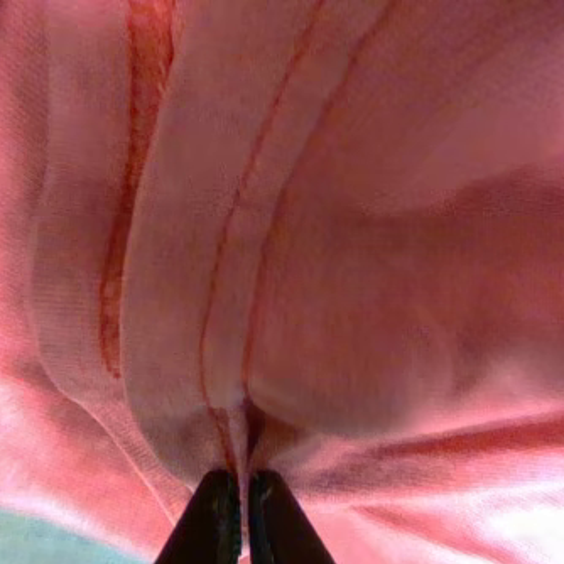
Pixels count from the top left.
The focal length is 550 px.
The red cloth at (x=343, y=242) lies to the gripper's right.
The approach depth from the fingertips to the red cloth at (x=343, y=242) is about 1.2 centimetres.
